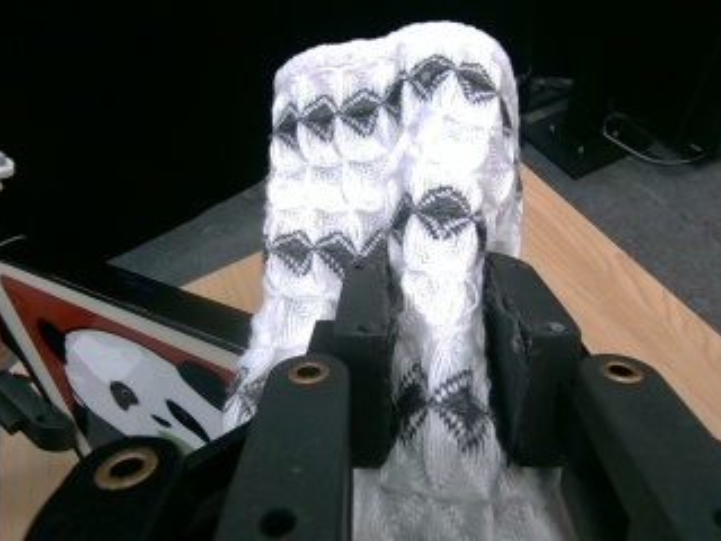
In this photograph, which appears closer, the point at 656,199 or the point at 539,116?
the point at 656,199

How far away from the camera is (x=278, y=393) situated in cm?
6.6

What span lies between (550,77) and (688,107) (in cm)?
41.2

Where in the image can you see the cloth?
(404, 147)

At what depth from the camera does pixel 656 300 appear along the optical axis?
421mm

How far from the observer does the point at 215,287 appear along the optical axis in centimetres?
52.8

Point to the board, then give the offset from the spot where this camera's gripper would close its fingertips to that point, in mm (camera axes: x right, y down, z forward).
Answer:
(111, 364), offset (-100, 25, 59)

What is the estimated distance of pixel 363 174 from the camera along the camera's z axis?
0.106 meters

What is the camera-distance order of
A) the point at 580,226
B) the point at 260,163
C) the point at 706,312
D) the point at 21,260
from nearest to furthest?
the point at 21,260
the point at 580,226
the point at 706,312
the point at 260,163

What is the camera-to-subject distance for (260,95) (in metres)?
1.170

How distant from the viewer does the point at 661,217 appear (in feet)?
4.144

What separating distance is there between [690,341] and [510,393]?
16.01 inches

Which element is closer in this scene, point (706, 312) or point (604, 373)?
point (604, 373)

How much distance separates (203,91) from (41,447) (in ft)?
3.407

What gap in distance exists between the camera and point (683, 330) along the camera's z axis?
39.9 cm

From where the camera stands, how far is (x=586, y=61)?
1.315 m

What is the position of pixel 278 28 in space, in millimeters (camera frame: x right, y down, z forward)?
(-180, -535, 1090)

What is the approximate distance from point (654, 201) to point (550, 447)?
1.476 m

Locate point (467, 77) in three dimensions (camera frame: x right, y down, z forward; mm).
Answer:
(21, -38, 95)
